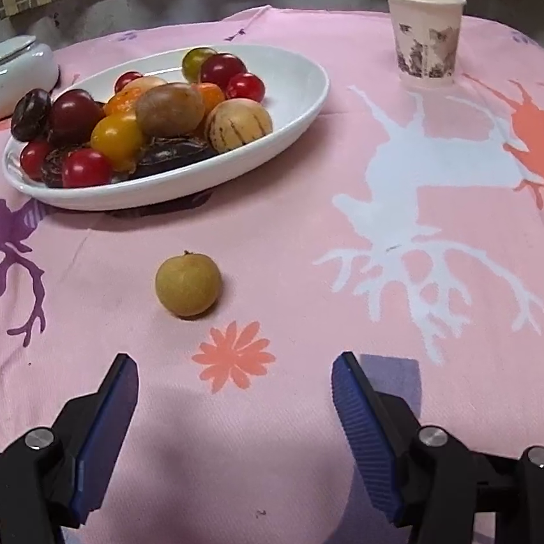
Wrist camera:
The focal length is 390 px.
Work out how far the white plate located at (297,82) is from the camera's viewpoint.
approximately 29.1 centimeters
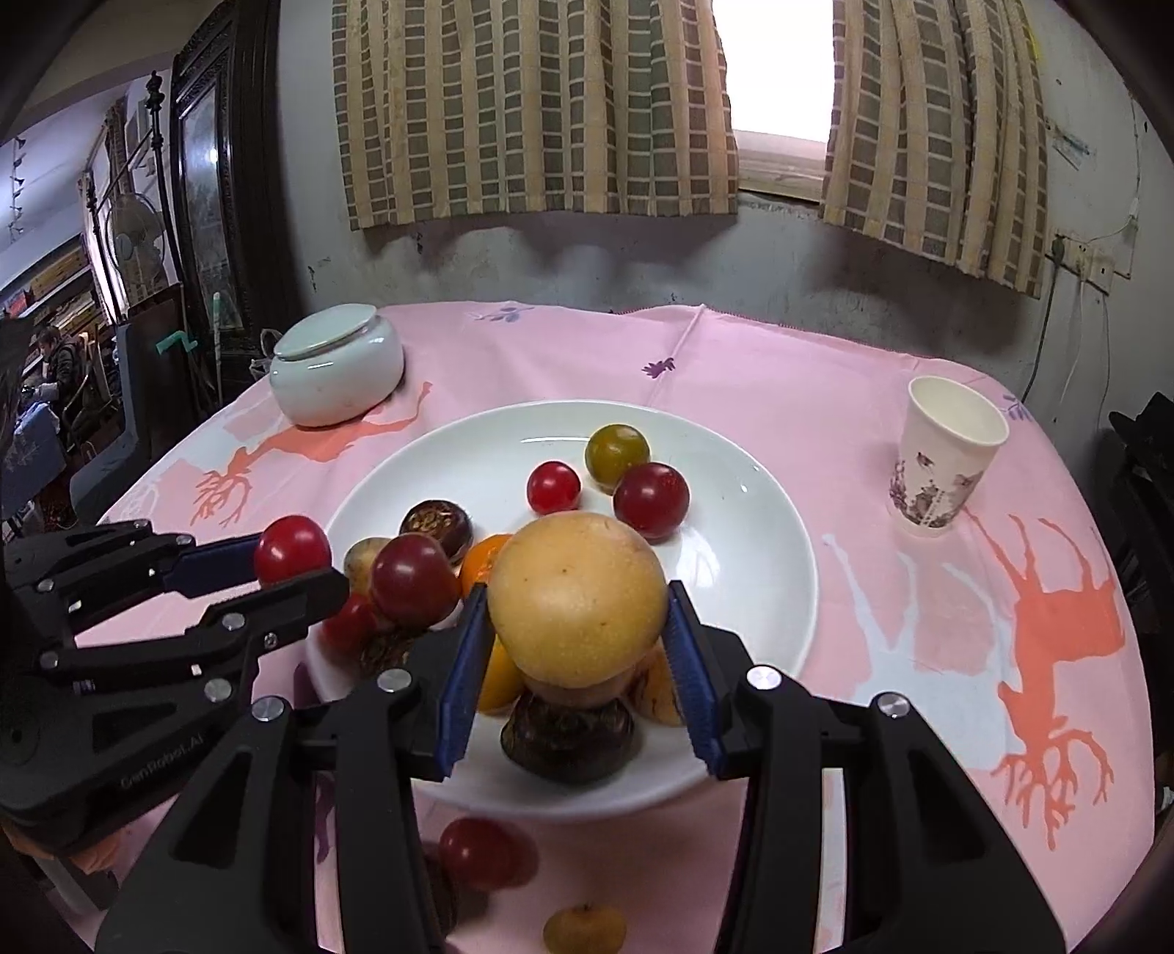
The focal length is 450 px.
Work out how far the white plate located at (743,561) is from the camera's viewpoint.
approximately 22.2 centimeters
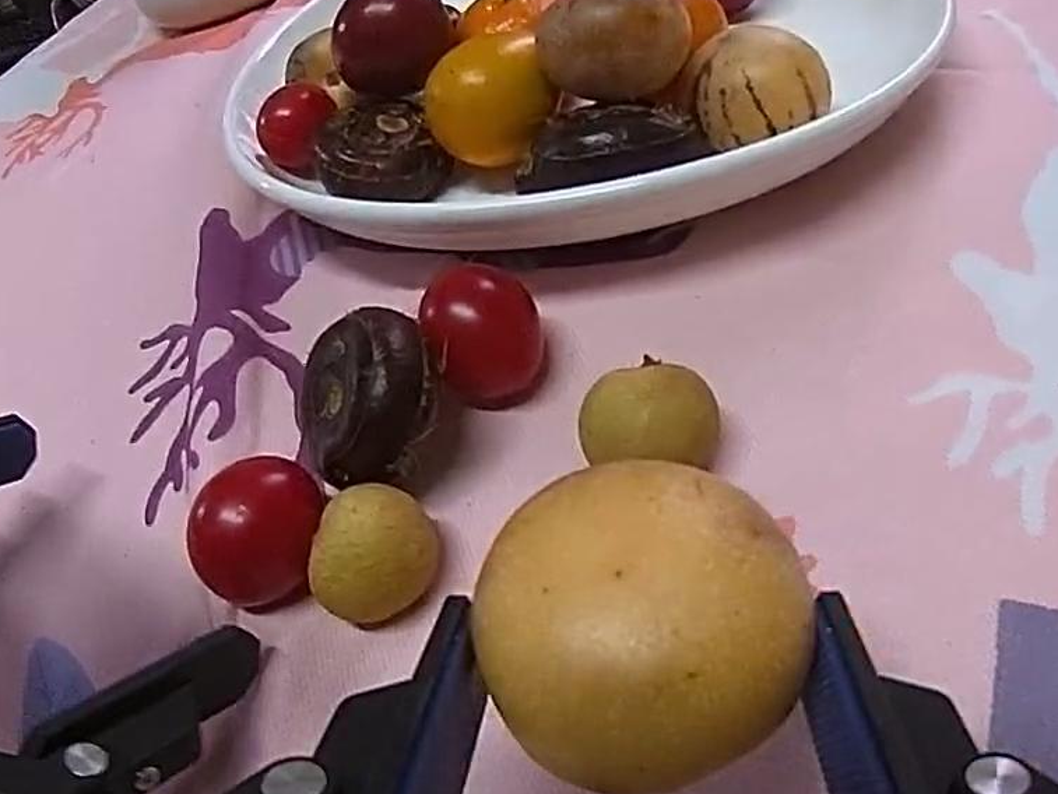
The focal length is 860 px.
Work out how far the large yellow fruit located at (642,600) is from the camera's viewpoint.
approximately 9.8 centimeters
